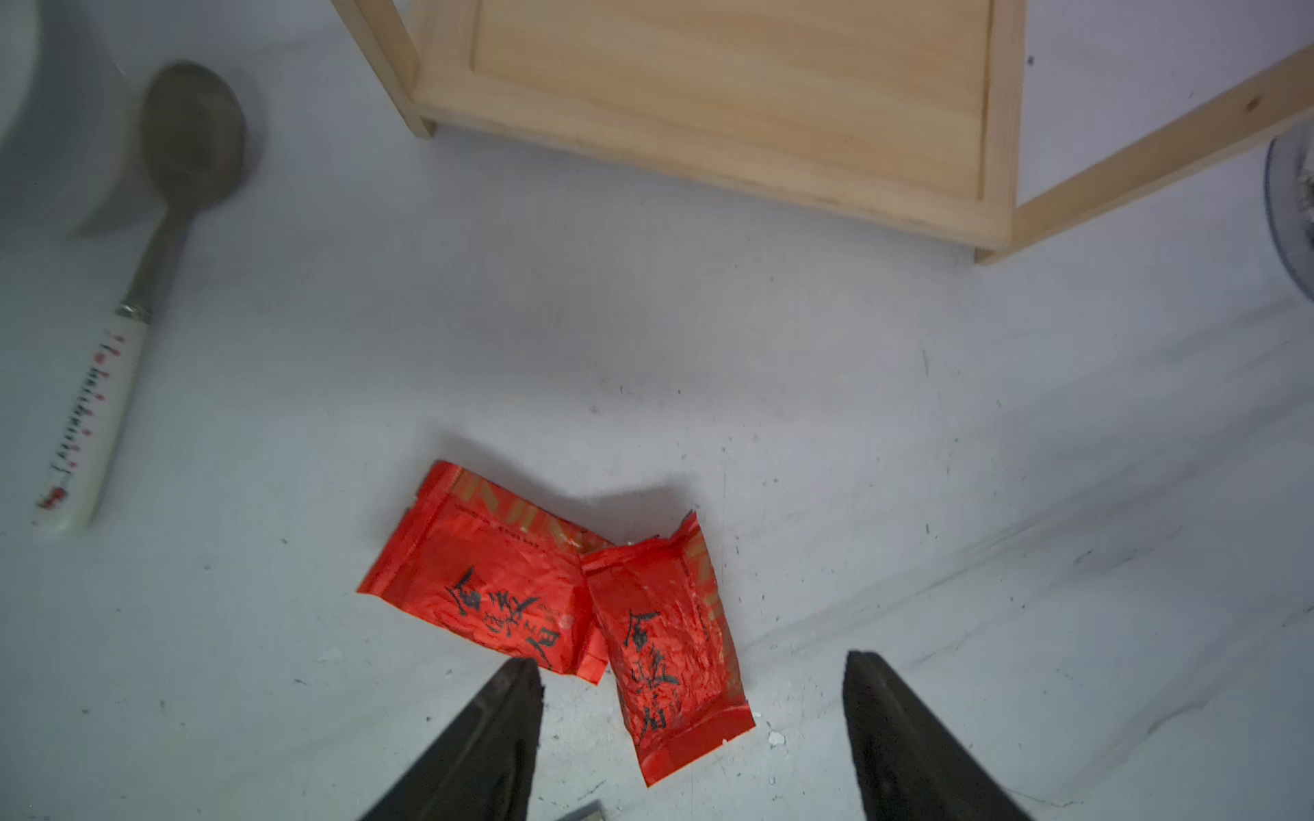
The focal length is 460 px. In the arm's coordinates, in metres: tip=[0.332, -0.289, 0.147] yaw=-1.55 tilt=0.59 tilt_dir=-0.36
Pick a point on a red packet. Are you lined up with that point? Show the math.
Red packet: at (476, 566)
Where the gripper would land: (620, 561)
Error right in the image ≈ -0.057 m
Error up in the image ≈ 0.000 m
Image right, in the arm's axes = (cos(yaw), sin(yaw)) = (cos(-1.55), sin(-1.55)) = (0.021, -1.000)
Image up, in the arm's axes = (-sin(yaw), cos(yaw)) = (1.000, 0.021)
Move = error right * image right + error up * image up = -0.057 * (0.021, -1.000) + 0.000 * (1.000, 0.021) = (-0.001, 0.057) m
New position = tip + move = (0.332, -0.289) + (-0.001, 0.057) = (0.331, -0.232) m
Distance to move = sqrt((-0.001)^2 + 0.057^2) = 0.057 m
Lined up (within 0.02 m)? 0.057 >= 0.02, so no
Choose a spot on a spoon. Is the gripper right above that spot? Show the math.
Spoon: at (194, 126)
Where the gripper would land: (620, 561)
Error right in the image ≈ -0.165 m
Error up in the image ≈ 0.161 m
Image right, in the arm's axes = (cos(yaw), sin(yaw)) = (cos(-1.55), sin(-1.55)) = (0.021, -1.000)
Image up, in the arm's axes = (-sin(yaw), cos(yaw)) = (1.000, 0.021)
Move = error right * image right + error up * image up = -0.165 * (0.021, -1.000) + 0.161 * (1.000, 0.021) = (0.158, 0.168) m
New position = tip + move = (0.332, -0.289) + (0.158, 0.168) = (0.490, -0.121) m
Distance to move = sqrt(0.158^2 + 0.168^2) = 0.231 m
Lined up (within 0.02 m)? 0.231 >= 0.02, so no
